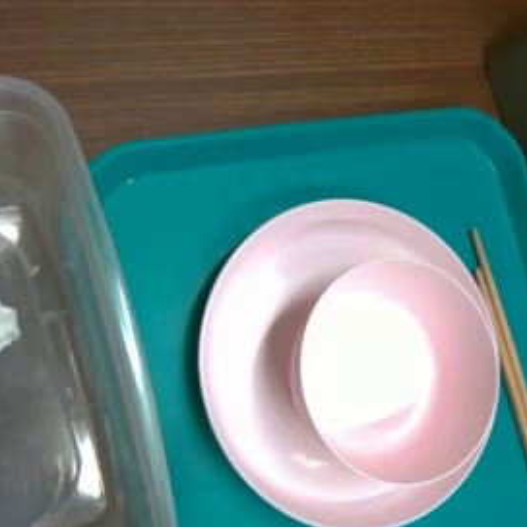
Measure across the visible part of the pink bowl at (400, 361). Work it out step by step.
True size ≈ 12.2 cm
Edge pixels: (399, 260), (399, 483)
Size in the image = 483 − 260 = 223 px
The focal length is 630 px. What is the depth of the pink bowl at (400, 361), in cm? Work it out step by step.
Depth = focal length × true size ÷ size in the image = 630 × 12.2 ÷ 223 = 34.5 cm
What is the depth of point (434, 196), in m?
0.412
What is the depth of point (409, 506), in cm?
35.5
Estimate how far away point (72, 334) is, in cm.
30.8
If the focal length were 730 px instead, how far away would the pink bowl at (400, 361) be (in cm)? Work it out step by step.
Depth = focal length × true size ÷ size in the image = 730 × 12.2 ÷ 223 = 39.9 cm
